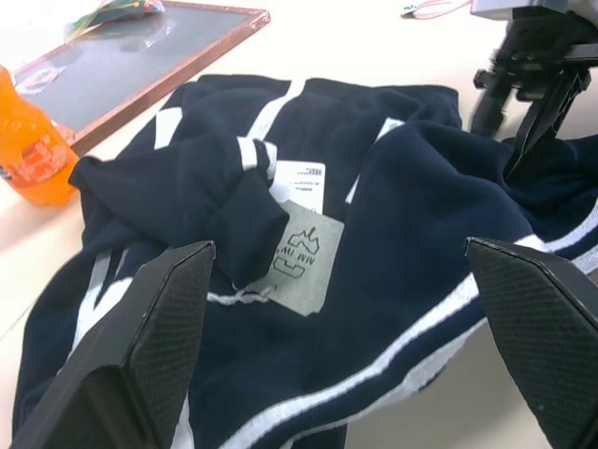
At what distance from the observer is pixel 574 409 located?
63 mm

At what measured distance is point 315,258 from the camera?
229mm

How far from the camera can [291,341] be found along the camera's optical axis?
0.656 ft

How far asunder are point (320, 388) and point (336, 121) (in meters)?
0.21

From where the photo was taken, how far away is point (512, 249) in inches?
3.34

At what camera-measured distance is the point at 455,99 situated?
12.03 inches

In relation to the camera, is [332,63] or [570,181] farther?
[332,63]

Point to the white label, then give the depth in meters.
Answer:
(299, 183), 0.270 meters

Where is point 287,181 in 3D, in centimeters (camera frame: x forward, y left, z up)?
(27.4, 0.8, 3.3)

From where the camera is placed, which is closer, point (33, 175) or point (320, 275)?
point (320, 275)

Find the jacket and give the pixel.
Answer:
(420,235)

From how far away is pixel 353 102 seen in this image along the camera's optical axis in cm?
32.1

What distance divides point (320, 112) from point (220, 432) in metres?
0.25

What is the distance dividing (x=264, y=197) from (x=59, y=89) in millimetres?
426

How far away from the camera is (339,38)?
469 mm

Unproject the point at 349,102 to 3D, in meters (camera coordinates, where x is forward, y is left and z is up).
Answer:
(0.322, -0.045, 0.108)

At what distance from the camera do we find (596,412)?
2.32 inches

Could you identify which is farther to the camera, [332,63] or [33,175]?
[332,63]

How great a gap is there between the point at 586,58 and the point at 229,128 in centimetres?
24.8

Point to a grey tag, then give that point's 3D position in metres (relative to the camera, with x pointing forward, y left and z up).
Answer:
(301, 259), at (0.231, -0.002, -0.021)
